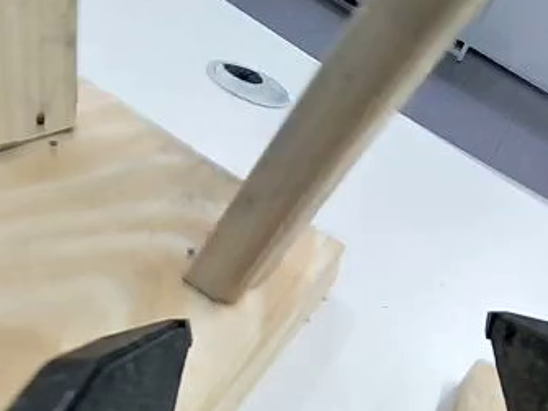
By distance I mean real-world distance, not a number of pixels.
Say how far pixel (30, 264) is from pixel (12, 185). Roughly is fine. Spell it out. Thirty-two millimetres
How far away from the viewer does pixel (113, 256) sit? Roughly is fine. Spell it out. One hundred fifty millimetres
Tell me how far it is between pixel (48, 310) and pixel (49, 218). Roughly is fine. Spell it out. Thirty-four millimetres
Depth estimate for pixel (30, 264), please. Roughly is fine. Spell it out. One hundred forty-one millimetres
